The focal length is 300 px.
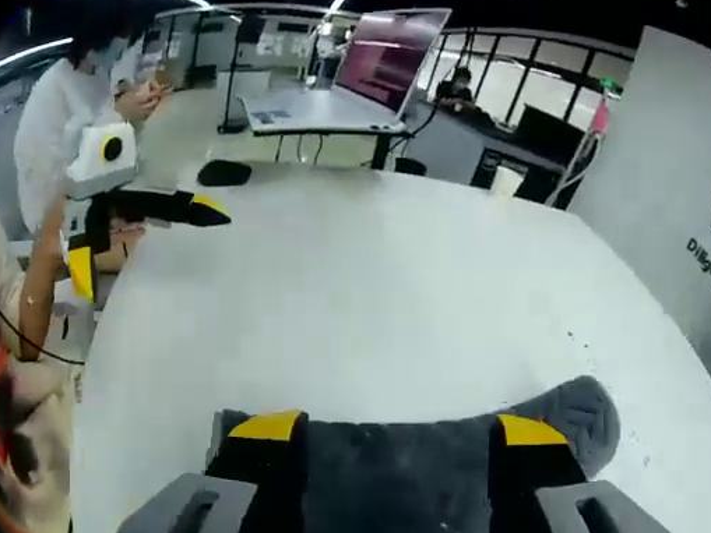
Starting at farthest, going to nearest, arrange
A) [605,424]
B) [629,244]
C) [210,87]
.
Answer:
[210,87] → [629,244] → [605,424]

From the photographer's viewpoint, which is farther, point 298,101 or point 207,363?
point 298,101

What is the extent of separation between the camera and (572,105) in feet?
7.96

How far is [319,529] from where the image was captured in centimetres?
13.4

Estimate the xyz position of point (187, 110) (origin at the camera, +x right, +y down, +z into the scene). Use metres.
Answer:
(-2.632, -2.389, 3.536)

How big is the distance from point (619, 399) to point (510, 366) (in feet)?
0.65

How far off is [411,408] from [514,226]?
508 millimetres

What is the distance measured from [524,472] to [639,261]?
2.64 m

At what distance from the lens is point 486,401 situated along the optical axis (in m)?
0.24

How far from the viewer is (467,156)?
2.01 m

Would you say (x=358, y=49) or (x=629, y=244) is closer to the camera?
(x=358, y=49)

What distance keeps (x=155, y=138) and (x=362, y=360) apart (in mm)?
3791

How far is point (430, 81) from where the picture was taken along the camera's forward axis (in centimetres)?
500.6

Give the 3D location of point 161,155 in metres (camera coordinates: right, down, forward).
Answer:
(-1.985, -1.129, 2.356)

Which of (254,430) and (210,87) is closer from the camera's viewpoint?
(254,430)

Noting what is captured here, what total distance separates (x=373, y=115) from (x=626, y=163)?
2.43 m

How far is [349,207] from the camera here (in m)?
0.48

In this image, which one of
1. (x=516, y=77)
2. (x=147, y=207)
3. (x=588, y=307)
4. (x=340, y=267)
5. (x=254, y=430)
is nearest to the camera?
(x=254, y=430)

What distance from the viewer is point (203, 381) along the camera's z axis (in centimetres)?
21.1

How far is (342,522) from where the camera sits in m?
0.14

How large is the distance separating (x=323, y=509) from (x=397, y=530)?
53 millimetres

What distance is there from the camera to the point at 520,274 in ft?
1.41

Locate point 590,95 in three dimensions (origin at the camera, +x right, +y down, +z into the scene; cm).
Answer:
(259.0, -206.0, 214.8)
